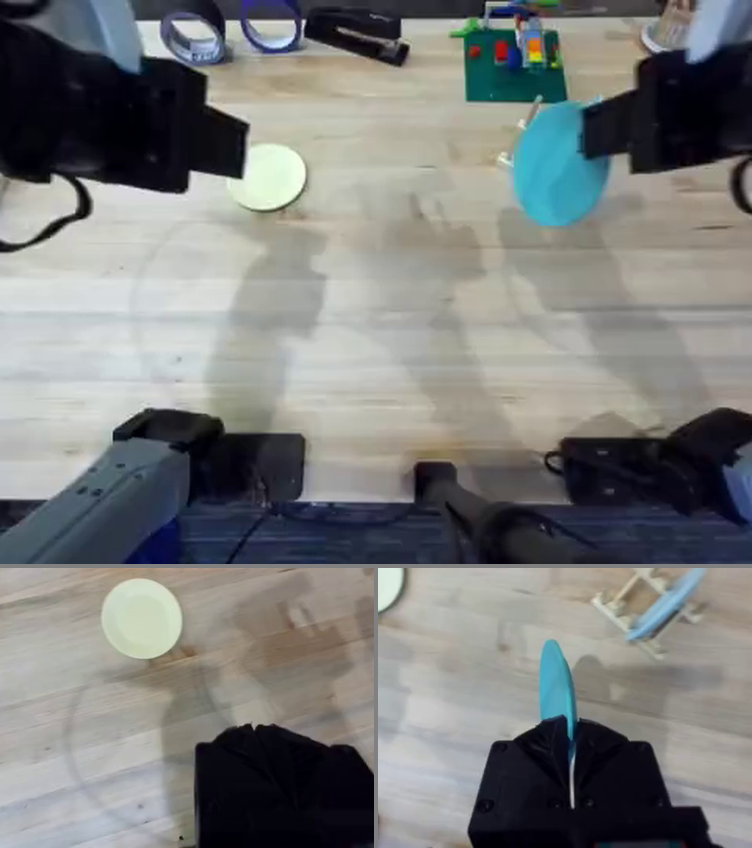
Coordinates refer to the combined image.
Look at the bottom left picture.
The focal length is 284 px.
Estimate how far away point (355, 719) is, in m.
0.471
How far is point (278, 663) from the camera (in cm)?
45.0
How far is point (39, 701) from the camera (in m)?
0.410
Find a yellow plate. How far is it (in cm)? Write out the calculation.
Pixel: (143, 618)
Edge pixels: (101, 611), (181, 625)
Size in pixels = √((181 - 101)² + (625 - 611)²) = 81 px
Real size ≈ 11.8 cm
Distance = focal length · real size / size in pixels = 284 · 11.8 / 81 = 41.4 cm
